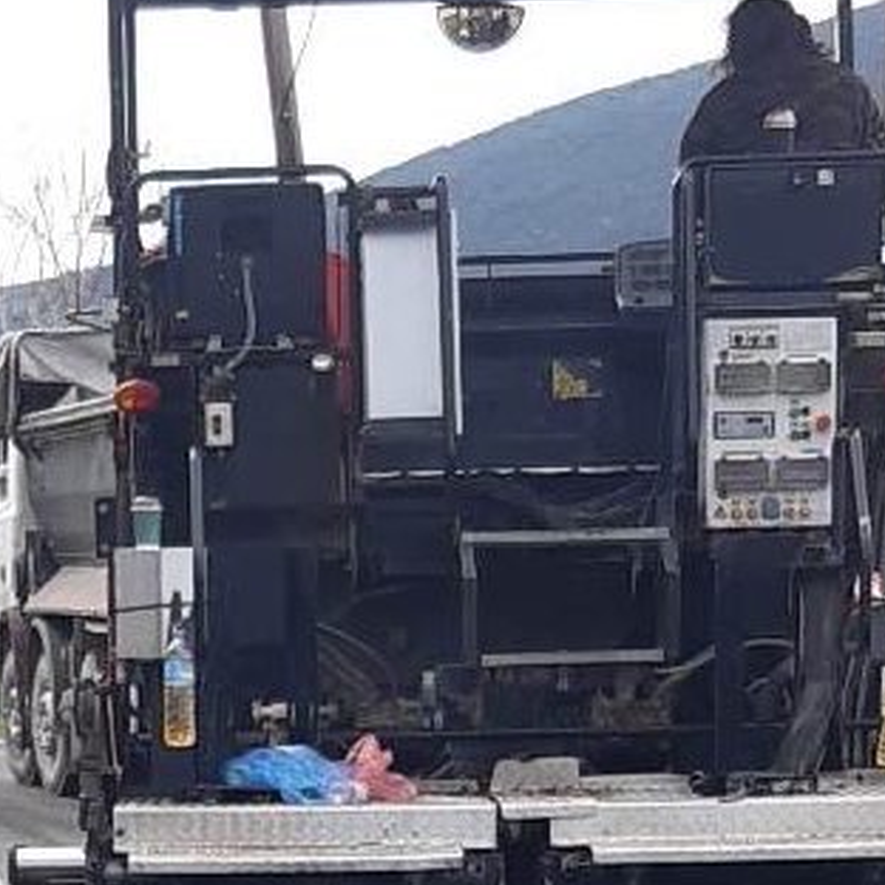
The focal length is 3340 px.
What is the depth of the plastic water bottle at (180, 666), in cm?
801.6
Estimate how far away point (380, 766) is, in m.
8.031
